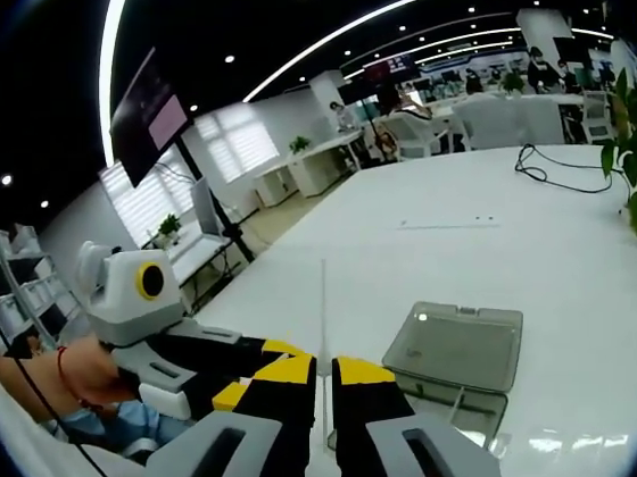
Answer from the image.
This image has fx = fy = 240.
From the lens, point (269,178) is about 4.77 meters away.
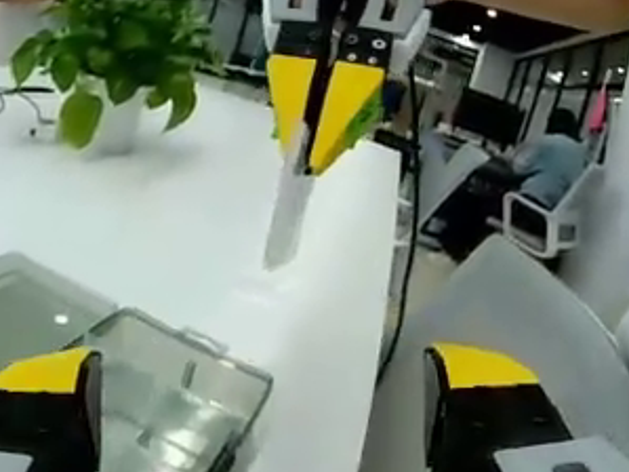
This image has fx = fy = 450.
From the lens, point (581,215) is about 2.04 meters away.
